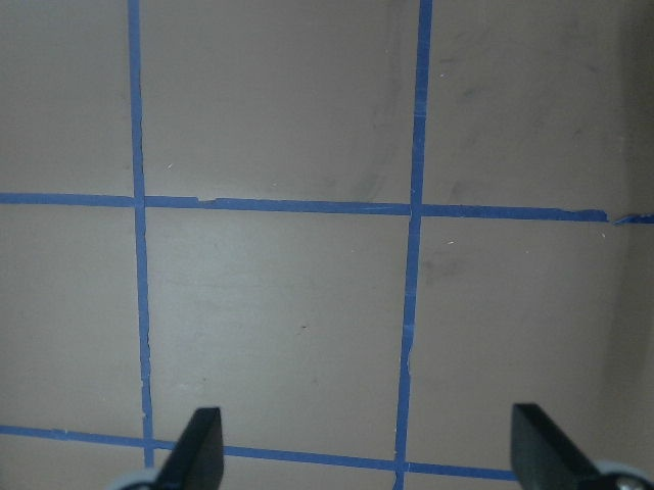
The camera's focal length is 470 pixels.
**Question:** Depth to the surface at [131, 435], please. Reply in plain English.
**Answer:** 46.8 cm, roughly.

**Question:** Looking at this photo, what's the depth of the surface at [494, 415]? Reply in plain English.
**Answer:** Close to 42.2 cm.

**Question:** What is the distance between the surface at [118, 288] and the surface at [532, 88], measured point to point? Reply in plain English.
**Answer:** About 40.1 cm apart.

